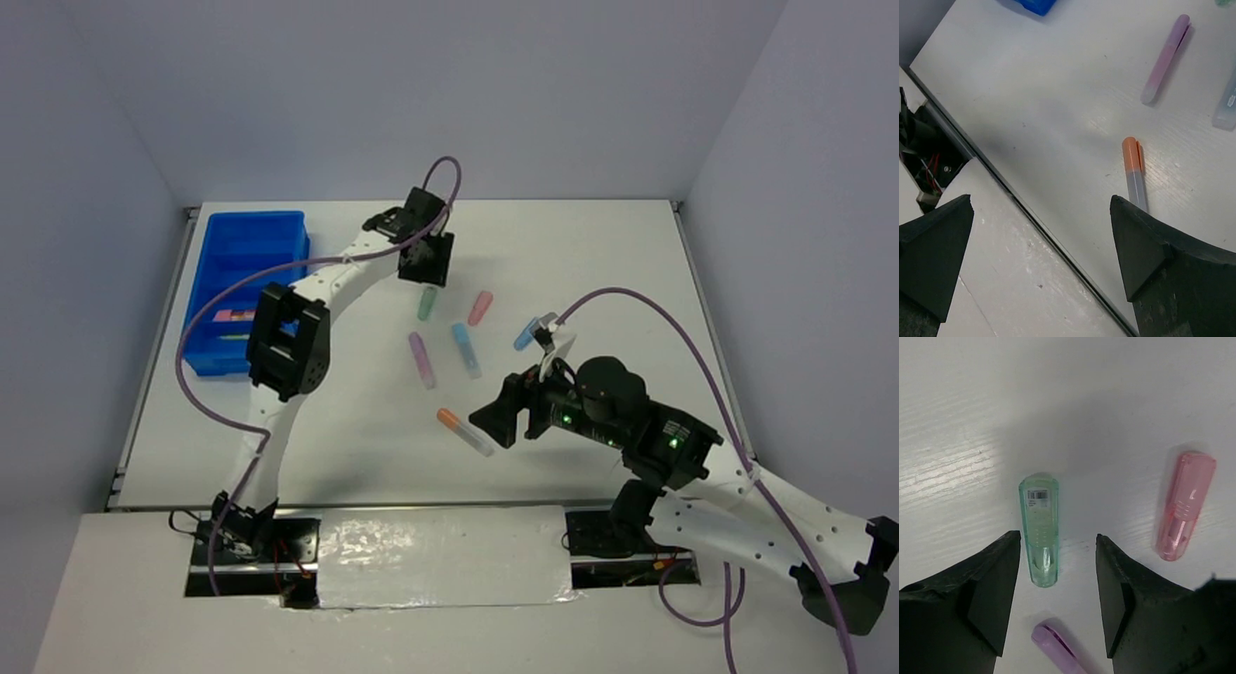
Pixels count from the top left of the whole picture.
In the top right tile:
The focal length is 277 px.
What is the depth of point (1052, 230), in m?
0.37
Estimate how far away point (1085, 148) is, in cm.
38.1
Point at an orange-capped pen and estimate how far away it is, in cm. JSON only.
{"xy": [1134, 175], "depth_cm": 32.3}
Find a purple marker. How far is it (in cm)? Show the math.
Location: (1166, 60)
Endpoints: (1144, 104), (1186, 14)
Span in the image = sqrt((1186 - 1144)^2 + (104 - 14)^2) = 99 px
Physical span: about 12.1 cm
Depth = focal length * physical span / span in the image = 277 * 12.1 / 99 = 33.9 cm
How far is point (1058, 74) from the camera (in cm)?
43.3
